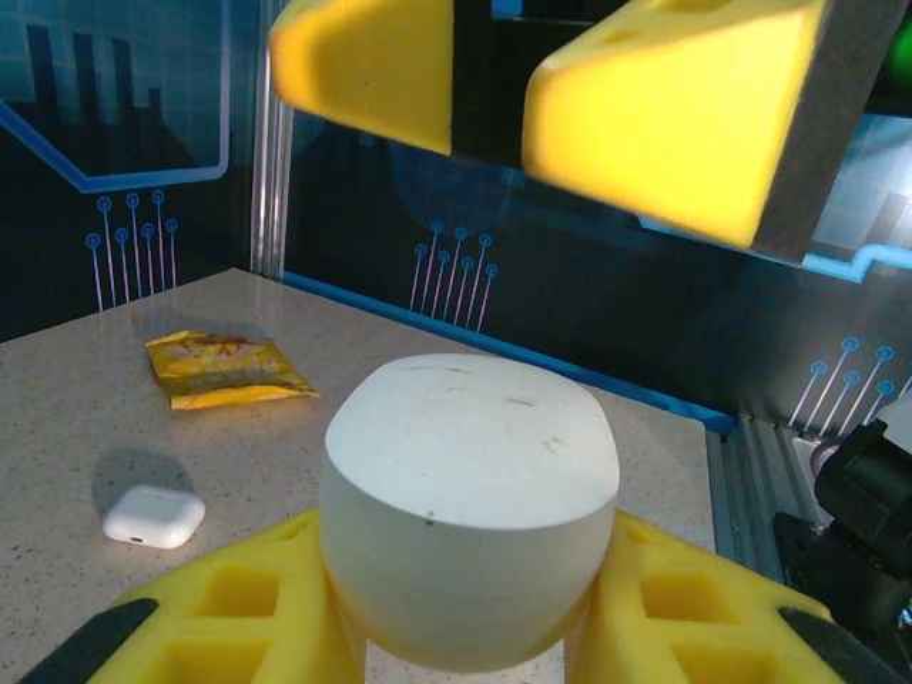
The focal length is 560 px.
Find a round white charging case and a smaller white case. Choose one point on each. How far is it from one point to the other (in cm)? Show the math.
Round white charging case: at (470, 478), depth ~ 6.2 cm
Smaller white case: at (153, 516), depth ~ 36.9 cm
Difference in the image plane ~ 22.9 cm
Depth difference = 36.9 - 6.2 = 30.7 cm
Straight-line distance = sqrt(difference in the image plane**2 + depth difference**2) = sqrt(22.9**2 + 30.7**2) = 38.3 cm
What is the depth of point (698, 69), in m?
0.07
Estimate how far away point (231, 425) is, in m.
0.50
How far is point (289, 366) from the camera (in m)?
0.58
